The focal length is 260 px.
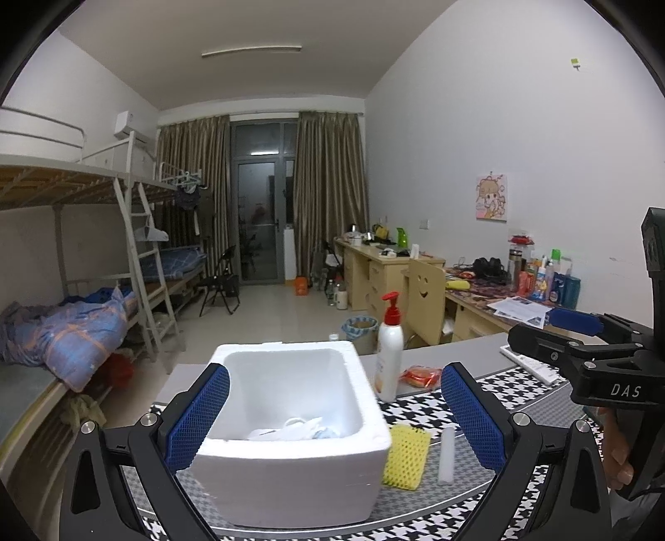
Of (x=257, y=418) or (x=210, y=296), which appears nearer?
(x=257, y=418)

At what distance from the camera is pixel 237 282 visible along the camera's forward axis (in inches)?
134.63

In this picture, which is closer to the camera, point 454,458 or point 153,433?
point 153,433

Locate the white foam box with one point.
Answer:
(291,441)

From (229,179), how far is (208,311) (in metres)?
1.968

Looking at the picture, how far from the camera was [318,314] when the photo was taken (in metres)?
2.823

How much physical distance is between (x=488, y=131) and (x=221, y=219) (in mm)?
3470

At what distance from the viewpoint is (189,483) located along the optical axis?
0.229 m

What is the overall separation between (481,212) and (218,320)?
2.675m

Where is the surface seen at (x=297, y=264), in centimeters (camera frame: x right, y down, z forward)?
(-57.2, -37.7, 385.3)

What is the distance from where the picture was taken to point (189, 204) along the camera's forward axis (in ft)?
8.055

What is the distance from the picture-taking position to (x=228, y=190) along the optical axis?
339.5cm

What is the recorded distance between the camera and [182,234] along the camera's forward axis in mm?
3335

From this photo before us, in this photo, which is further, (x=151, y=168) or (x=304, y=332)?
(x=151, y=168)

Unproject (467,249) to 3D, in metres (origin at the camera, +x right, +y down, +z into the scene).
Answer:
(0.980, -0.298, 1.700)

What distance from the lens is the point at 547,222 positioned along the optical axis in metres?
0.969

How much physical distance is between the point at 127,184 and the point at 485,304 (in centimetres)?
230.5

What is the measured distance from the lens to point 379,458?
0.162 meters
